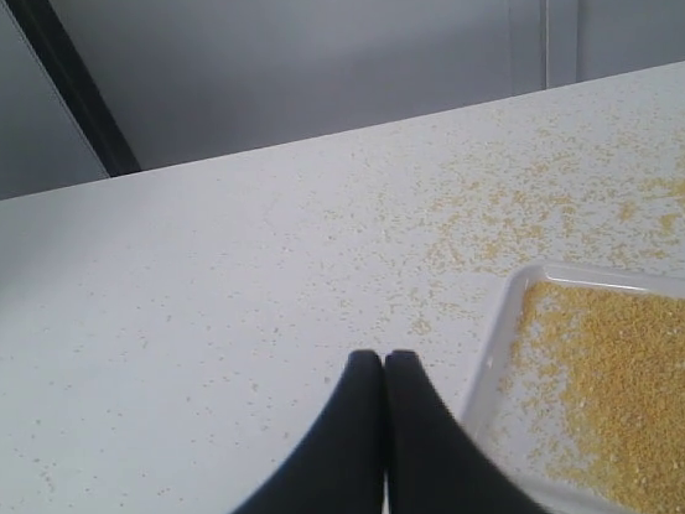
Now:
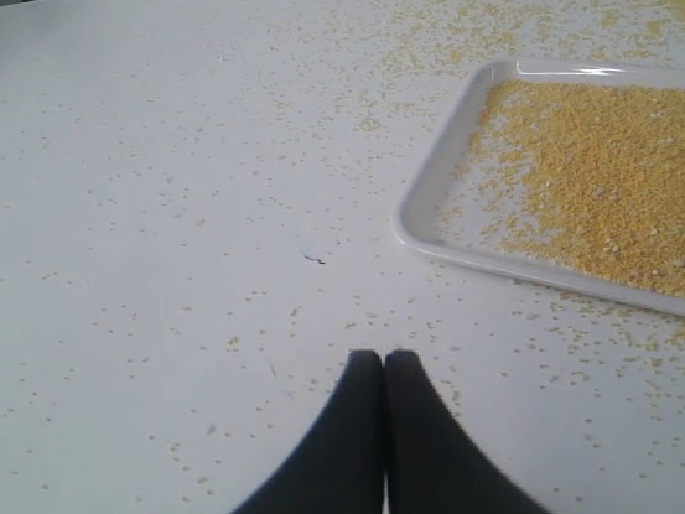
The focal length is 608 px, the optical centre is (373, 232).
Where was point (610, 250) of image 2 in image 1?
[639, 482]
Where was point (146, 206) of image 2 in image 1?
[238, 416]
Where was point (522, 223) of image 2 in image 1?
[562, 447]
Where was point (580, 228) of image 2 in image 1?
[613, 456]
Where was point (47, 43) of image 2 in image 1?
[134, 227]
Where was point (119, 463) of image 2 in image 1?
out of view
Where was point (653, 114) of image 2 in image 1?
[669, 331]
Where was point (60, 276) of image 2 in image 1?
[173, 493]
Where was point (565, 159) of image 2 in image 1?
[595, 377]
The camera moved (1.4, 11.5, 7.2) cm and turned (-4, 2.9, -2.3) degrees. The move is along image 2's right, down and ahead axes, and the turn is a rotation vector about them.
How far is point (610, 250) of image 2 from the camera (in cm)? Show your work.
Match in image 1: (639, 482)
Lens distortion: small
Corrected for the turn = (639, 482) rotated by (4, -2.9, 2.3) degrees = (588, 439)
Disparity in y = 439 - 250 = 189 px
Pixels from centre = 439 - 232 = 207 px
Depth = (focal length × move down - pixels from centre × move ahead) / disparity = (608 × 11.5 - 207 × 7.2) / 189 = (6992 - 1490.4) / 189 = 5501.6 / 189 = 29.1 cm
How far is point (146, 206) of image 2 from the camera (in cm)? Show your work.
Match in image 1: (238, 416)
Lens distortion: small
Corrected for the turn = (238, 416) rotated by (4, -2.9, 2.3) degrees = (202, 366)
Disparity in y = 366 - 206 = 160 px
Pixels from centre = 366 - 232 = 134 px
Depth = (focal length × move down - pixels from centre × move ahead) / disparity = (608 × 11.5 - 134 × 7.2) / 160 = (6992 - 964.8) / 160 = 6027.2 / 160 = 37.7 cm
